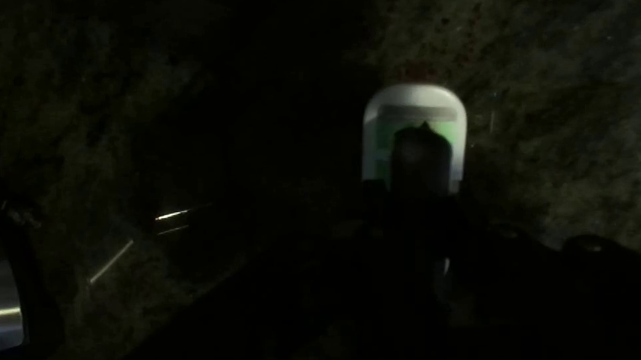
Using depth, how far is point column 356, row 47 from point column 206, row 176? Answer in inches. About 5.5 inches.
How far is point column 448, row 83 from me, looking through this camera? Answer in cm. About 27.0 centimeters.
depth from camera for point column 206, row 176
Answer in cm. About 34.3 centimeters.
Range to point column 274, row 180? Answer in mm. About 323 millimeters.
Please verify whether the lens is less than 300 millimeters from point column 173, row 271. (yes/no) No.
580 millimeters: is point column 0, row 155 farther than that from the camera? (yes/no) No.
